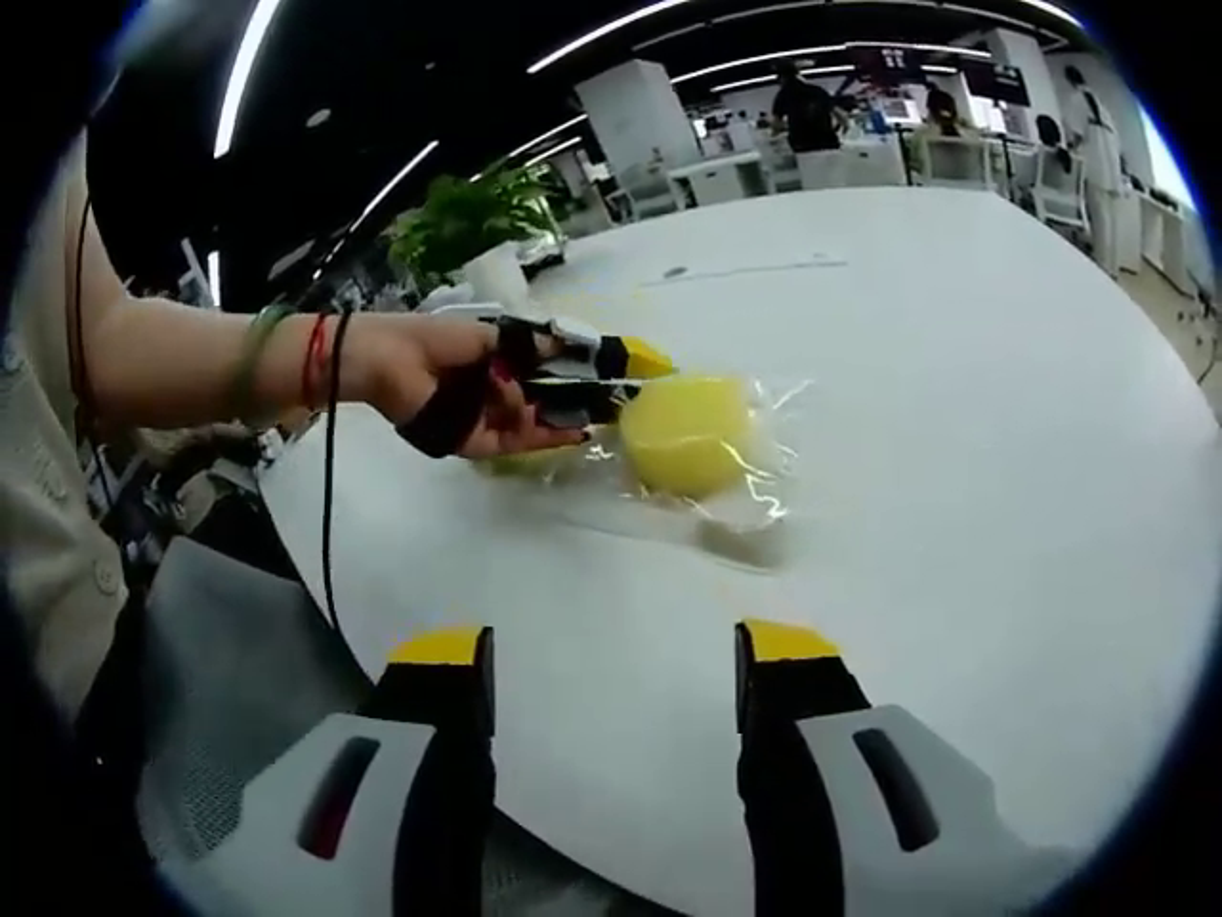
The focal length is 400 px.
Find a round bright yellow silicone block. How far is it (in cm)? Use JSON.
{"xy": [684, 428], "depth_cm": 21.6}
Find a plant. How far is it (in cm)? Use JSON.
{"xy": [464, 218], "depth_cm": 67.2}
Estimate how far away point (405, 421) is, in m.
0.200
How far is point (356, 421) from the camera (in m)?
0.688
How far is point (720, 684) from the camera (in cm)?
14.4
